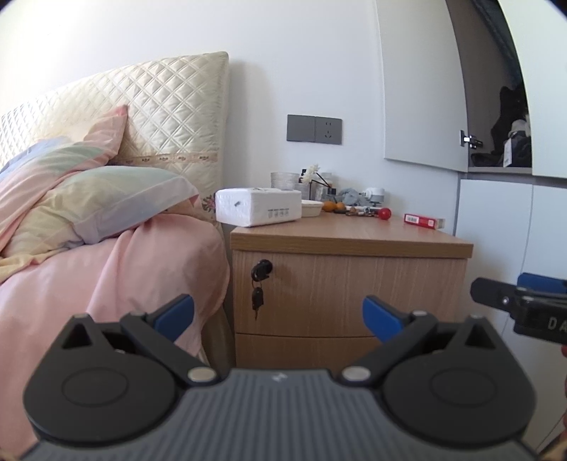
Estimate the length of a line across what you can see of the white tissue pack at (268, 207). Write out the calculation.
Actual span ≈ 15.9 cm
Edge pixels: (215, 207), (301, 207)
Apparent span = 301 − 215 = 86 px
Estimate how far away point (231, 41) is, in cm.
69.1
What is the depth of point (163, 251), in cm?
37.0
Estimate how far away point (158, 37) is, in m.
0.670
